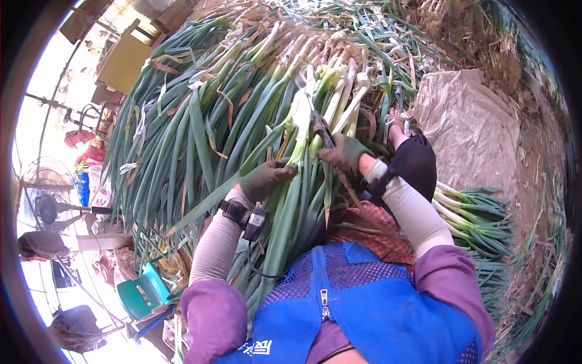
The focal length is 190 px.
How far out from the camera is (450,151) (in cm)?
73.6

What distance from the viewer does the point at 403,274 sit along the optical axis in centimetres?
24.4

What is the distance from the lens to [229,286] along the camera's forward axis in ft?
0.931

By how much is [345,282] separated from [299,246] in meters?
0.179

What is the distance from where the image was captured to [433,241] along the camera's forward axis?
0.269 metres

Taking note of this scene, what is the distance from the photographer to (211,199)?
45.0 cm

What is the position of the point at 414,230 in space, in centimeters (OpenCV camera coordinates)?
(24.7, 8.9, 31.9)

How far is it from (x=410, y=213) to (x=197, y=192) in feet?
1.816

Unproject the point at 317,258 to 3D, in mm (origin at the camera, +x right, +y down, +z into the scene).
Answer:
(46, 147, 363)

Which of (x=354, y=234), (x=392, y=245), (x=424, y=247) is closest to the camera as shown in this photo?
(x=424, y=247)

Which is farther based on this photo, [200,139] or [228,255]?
[200,139]

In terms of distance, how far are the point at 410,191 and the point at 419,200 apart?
0.028 m

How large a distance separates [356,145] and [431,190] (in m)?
0.262

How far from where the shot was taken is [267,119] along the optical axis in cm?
53.2

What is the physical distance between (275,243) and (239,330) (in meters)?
0.183

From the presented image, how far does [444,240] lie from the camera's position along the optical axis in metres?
0.252

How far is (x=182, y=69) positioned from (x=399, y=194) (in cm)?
75.4

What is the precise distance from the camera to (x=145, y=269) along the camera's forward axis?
0.887 metres

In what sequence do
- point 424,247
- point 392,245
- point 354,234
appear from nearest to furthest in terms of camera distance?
point 424,247
point 392,245
point 354,234

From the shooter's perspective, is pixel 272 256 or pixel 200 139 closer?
pixel 272 256

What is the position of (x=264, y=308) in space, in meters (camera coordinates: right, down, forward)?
(-0.045, 0.182, 0.234)

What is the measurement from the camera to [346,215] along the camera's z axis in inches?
20.61

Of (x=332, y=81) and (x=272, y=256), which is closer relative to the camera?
(x=272, y=256)
